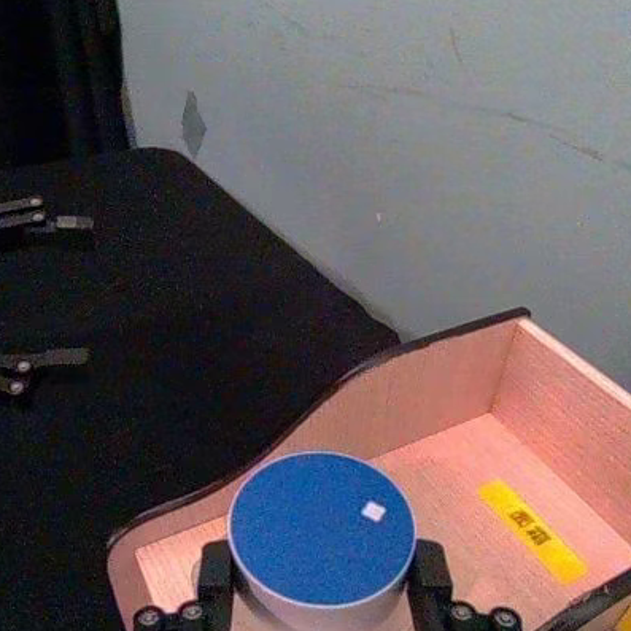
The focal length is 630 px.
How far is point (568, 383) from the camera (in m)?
0.245
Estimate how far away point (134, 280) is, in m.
0.534
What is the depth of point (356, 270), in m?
0.513
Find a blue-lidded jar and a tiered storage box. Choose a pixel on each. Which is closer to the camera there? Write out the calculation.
Blue-lidded jar: at (315, 555), depth ≈ 14.9 cm
Tiered storage box: at (358, 418), depth ≈ 25.0 cm
Depths: 14.9 < 25.0
Closer: blue-lidded jar
